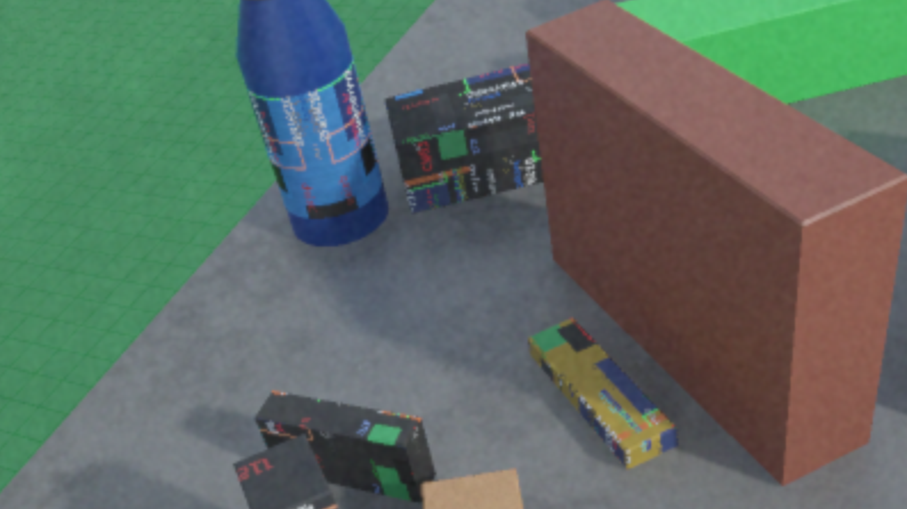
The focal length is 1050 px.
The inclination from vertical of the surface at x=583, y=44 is 90°.
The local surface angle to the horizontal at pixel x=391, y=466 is 90°.
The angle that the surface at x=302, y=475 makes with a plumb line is 90°.
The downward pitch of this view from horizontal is 37°.
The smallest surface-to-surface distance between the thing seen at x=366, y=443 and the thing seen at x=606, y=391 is 2.1in.
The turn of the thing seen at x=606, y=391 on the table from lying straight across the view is 64°.
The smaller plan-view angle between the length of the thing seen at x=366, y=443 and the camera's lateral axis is 21°.
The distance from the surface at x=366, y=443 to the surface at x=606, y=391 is 3.2in.
